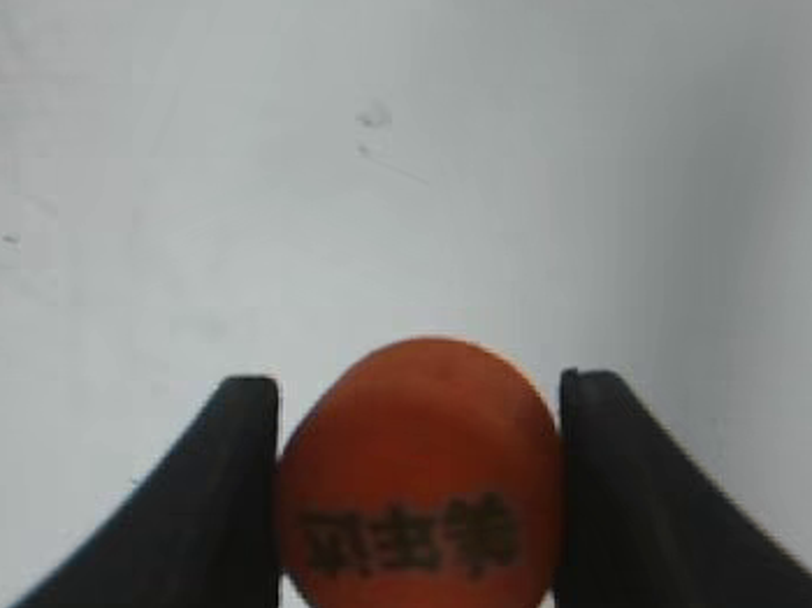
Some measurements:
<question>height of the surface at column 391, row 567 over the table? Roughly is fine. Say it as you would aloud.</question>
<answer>Twenty-one centimetres.</answer>
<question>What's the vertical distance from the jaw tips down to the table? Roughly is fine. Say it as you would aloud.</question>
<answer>Twenty centimetres.</answer>
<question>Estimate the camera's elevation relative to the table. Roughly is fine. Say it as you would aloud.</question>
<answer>Thirty-two centimetres.</answer>
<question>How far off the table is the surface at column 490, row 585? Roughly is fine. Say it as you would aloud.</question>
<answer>Twenty-one centimetres.</answer>
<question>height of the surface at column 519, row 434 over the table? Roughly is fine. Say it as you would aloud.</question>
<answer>Twenty-one centimetres.</answer>
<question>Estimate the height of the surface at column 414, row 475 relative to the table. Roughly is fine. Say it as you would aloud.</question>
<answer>Twenty-one centimetres.</answer>
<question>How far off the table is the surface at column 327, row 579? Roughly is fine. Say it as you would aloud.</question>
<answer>Twenty-one centimetres.</answer>
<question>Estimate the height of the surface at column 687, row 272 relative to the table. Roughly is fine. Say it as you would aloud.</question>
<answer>Zero centimetres.</answer>
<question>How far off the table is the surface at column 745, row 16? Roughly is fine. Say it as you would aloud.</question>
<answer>Zero centimetres.</answer>
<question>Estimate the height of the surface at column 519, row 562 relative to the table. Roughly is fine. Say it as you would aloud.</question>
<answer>Twenty-one centimetres.</answer>
